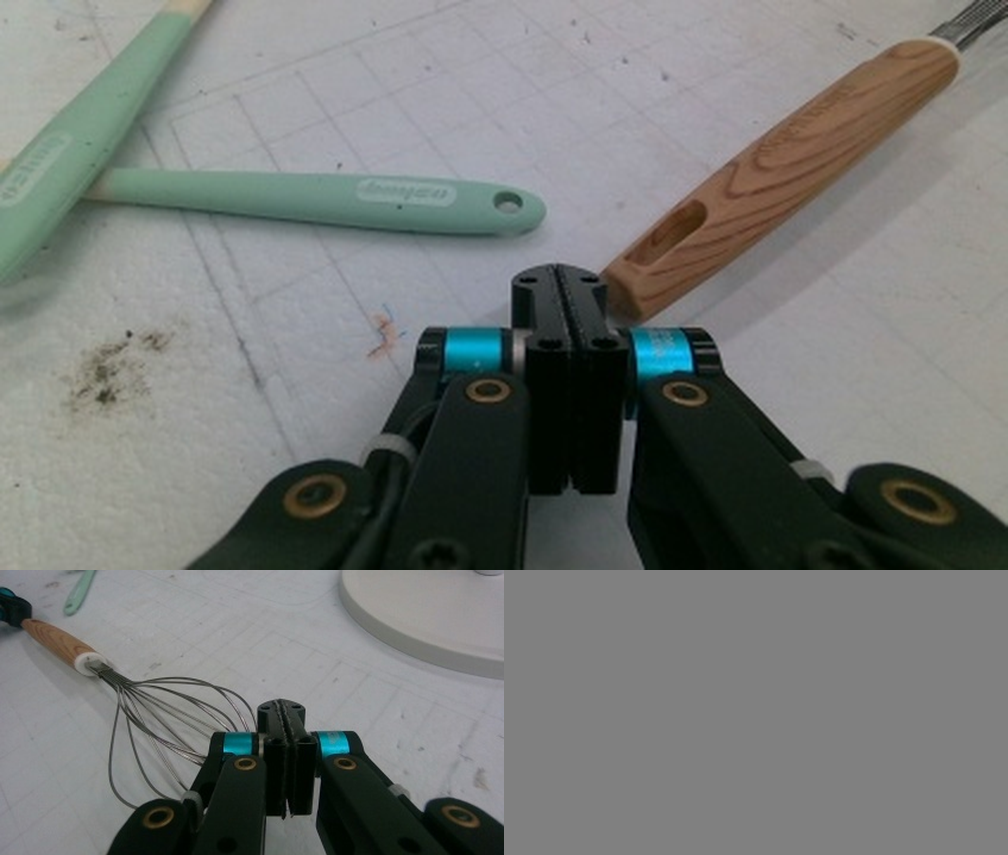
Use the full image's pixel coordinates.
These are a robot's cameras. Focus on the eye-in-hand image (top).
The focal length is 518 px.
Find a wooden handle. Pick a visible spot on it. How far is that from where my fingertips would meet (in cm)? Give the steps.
Where the fingertips would meet: at (548, 318), depth ≈ 11.4 cm
Wooden handle: at (785, 162), depth ≈ 11.4 cm
Ahead = object depth - fingertip depth = 11.4 - 11.4 = 0.0 cm
Right of the fingertips ≈ 5.3 cm
Down from the fingertips ≈ -3.5 cm
Straight-line distance = √(ahead² + right² + down²) = √(0.0² + 5.3² + (-3.5)²) = 6.4 cm
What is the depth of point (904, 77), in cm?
12.2
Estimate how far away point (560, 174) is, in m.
0.140
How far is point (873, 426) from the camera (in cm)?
10.5
